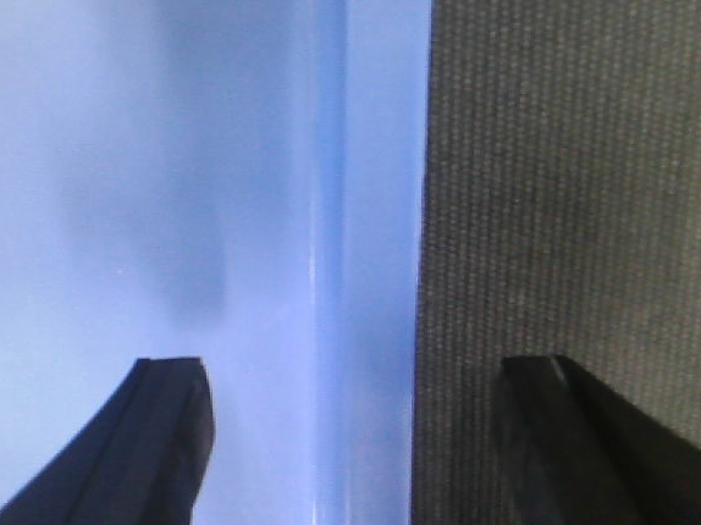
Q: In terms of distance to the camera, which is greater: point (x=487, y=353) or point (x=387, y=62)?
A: point (x=487, y=353)
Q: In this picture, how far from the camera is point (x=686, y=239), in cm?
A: 14.0
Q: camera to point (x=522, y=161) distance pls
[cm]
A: 13.7
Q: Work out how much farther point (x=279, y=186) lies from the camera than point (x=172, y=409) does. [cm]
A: 3.9
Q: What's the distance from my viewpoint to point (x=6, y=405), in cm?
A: 15.6
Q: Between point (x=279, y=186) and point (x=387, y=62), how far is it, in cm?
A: 4.2
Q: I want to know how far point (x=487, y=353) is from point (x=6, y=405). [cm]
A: 12.3
